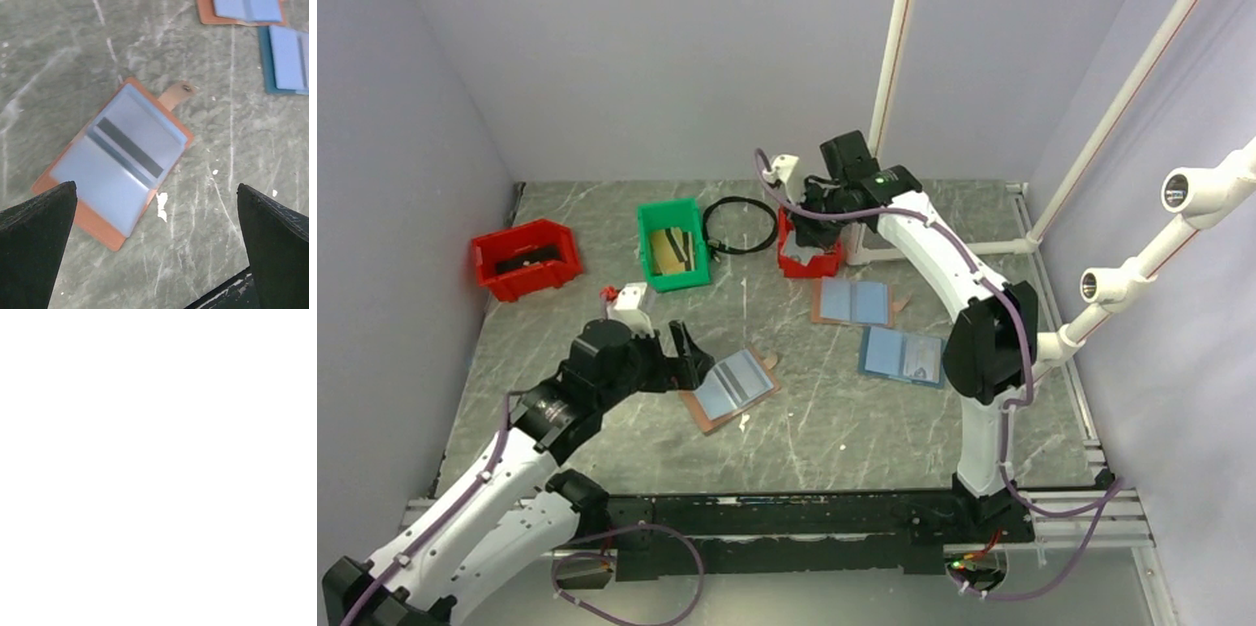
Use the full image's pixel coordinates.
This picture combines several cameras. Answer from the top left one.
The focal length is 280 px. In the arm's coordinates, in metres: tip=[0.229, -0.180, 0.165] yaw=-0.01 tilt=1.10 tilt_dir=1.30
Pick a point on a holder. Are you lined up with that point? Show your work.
Holder: pixel (108, 174)
Going straight down, the gripper lands at: (100, 192)
Error right in the picture ≈ 0.010 m
Error up in the picture ≈ 0.018 m
Picture right, in the arm's axes = (cos(yaw), sin(yaw)) = (cos(-0.01), sin(-0.01)) = (1.000, -0.010)
Picture up, in the arm's axes = (-sin(yaw), cos(yaw)) = (0.010, 1.000)
Move = error right · picture right + error up · picture up = 0.010 · (1.000, -0.010) + 0.018 · (0.010, 1.000) = (0.010, 0.018) m
New position = tip + move = (0.229, -0.180) + (0.010, 0.018) = (0.239, -0.162) m
Distance to move = √(0.010² + 0.018²) = 0.021 m
Lined up (within 0.02 m)? 0.021 ≥ 0.02, so no
